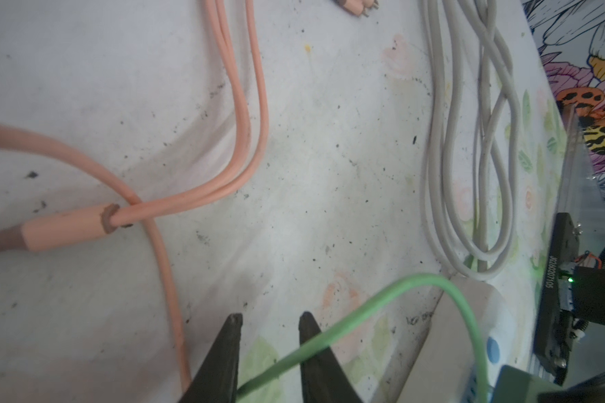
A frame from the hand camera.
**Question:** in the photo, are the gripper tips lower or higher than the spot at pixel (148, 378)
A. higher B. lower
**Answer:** A. higher

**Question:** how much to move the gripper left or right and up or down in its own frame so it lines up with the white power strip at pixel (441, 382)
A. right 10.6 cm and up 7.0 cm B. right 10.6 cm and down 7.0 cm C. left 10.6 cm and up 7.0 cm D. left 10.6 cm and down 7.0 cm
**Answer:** B. right 10.6 cm and down 7.0 cm

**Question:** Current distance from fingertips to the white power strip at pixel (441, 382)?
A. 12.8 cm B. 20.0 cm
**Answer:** A. 12.8 cm

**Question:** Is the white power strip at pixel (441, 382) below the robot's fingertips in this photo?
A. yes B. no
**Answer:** A. yes

